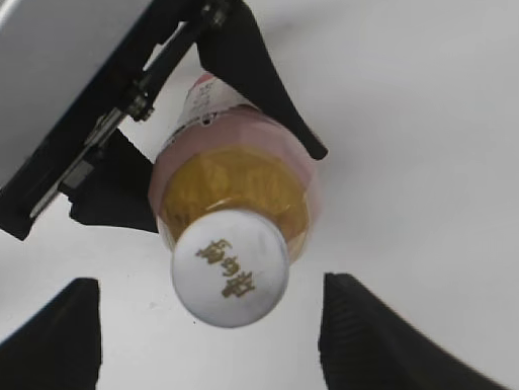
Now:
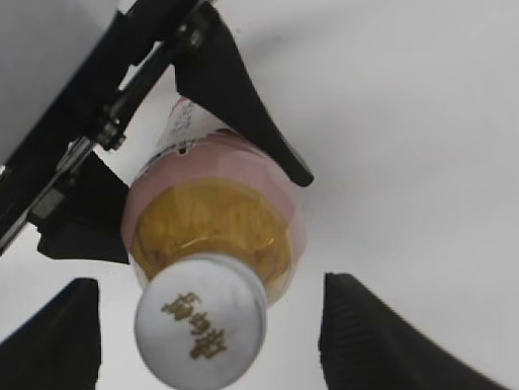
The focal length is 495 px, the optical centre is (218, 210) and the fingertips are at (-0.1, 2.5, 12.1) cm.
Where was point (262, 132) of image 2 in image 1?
[280, 104]
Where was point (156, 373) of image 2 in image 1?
[190, 310]
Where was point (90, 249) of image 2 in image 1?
[117, 218]
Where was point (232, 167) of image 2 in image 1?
[253, 136]
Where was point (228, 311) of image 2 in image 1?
[256, 256]
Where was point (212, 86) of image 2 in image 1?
[234, 64]
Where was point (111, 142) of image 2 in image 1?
[141, 113]
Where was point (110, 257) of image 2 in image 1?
[136, 225]
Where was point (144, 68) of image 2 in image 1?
[169, 46]
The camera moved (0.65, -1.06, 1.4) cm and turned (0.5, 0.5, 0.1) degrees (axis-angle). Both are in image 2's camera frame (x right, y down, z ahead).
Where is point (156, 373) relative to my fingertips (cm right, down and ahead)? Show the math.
Same point in image 1: (190, 310)
Lens distortion: small
Corrected for the turn = (190, 310) rotated by (-0.5, -0.5, -0.1) degrees = (186, 315)
Shift in y = 315 - 373 = -58 px
Pixels from centre = 315 - 210 = 105 px
Depth = (focal length * move down - pixels from centre * move ahead) / shift = (495 * (-1.06) - 105 * 1.4) / (-58) = (-524.7 - 147) / (-58) = -671.7 / (-58) = 11.6 cm
Right of the camera = (x - centre x) * depth / focal length = (156 - 218) * 11.6 / 495 = -1.5 cm
Down from the camera = (y - centre y) * depth / focal length = (373 - 210) * 11.6 / 495 = 3.8 cm
From the fingertips = (right, down, depth) - fingertips = (-1.5, 3.8, 11.6) - (-0.1, 2.5, 12.1) = (-1.4, 1.3, -0.5) cm
If I closed now, would that point be between the fingertips? yes
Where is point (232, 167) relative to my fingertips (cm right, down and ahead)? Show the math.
Same point in image 1: (253, 136)
Lens distortion: small
Corrected for the turn = (253, 136) rotated by (-0.5, -0.5, -0.1) degrees = (248, 140)
Shift in y = 140 - 167 = -27 px
Pixels from centre = 140 - 210 = -70 px
Depth = (focal length * move down - pixels from centre * move ahead) / shift = (495 * (-1.06) - (-70) * 1.4) / (-27) = (-524.7 - (-98)) / (-27) = -426.7 / (-27) = 15.8 cm
Right of the camera = (x - centre x) * depth / focal length = (232 - 218) * 15.8 / 495 = 0.4 cm
Down from the camera = (y - centre y) * depth / focal length = (167 - 210) * 15.8 / 495 = -1.4 cm
From the fingertips = (right, down, depth) - fingertips = (0.4, -1.4, 15.8) - (-0.1, 2.5, 12.1) = (0.5, -3.9, 3.7) cm
If I closed now, would that point be between the fingertips? no
